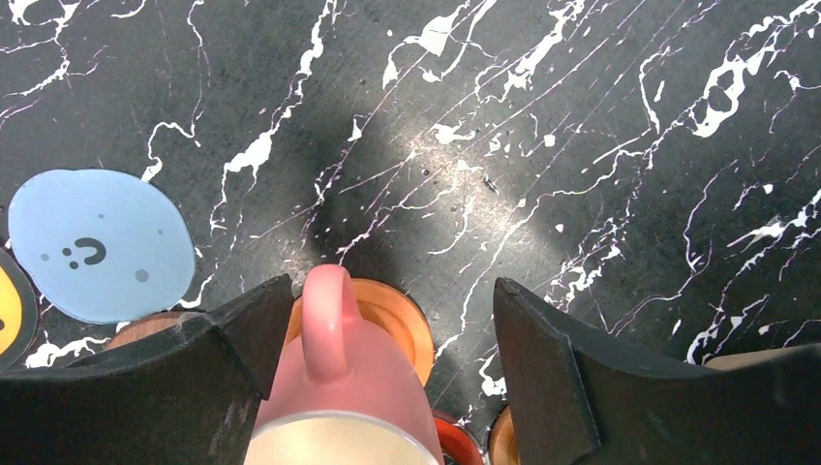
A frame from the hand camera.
The straight-line distance between the gripper tips and the pale pink cup is 3.2 cm.
